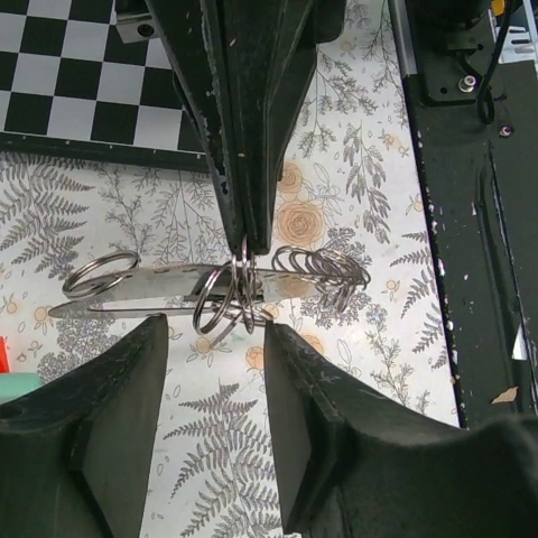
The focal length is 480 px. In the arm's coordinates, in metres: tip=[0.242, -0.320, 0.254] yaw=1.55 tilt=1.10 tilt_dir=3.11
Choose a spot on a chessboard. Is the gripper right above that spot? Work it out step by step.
Chessboard: at (29, 81)
Spot straight below the gripper: (212, 364)
Offset right in the picture: about -0.153 m
Offset up in the picture: about 0.230 m
Picture right, in the arm's axes = (cos(yaw), sin(yaw)) = (cos(1.55), sin(1.55)) = (0.021, 1.000)
Picture up, in the arm's axes = (-sin(yaw), cos(yaw)) = (-1.000, 0.021)
Move = offset right * picture right + offset up * picture up = -0.153 * (0.021, 1.000) + 0.230 * (-1.000, 0.021) = (-0.233, -0.148) m
Target = tip + move = (0.242, -0.320) + (-0.233, -0.148) = (0.009, -0.468) m
Distance to move = sqrt((-0.233)^2 + (-0.148)^2) = 0.276 m
Lined up (within 0.02 m)? 0.276 >= 0.02, so no
